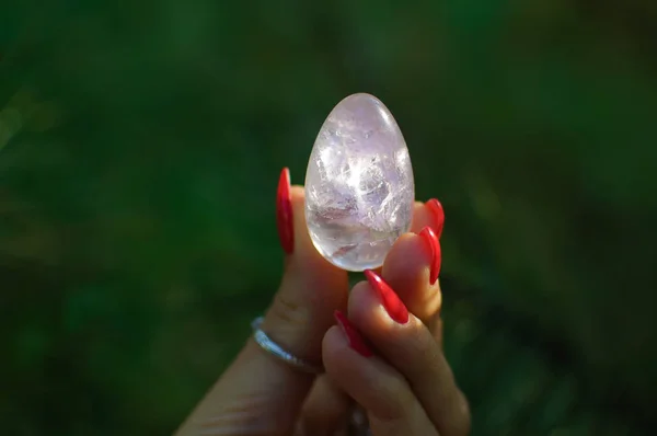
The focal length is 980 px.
longest dimension the silver ring at (279, 350)
I need it in cm. -> 2.2cm
longest dimension the polished gemstone
I need it in cm. -> 4.2cm
Could you tell me the width of the polished gemstone in cm? -> 2.6cm
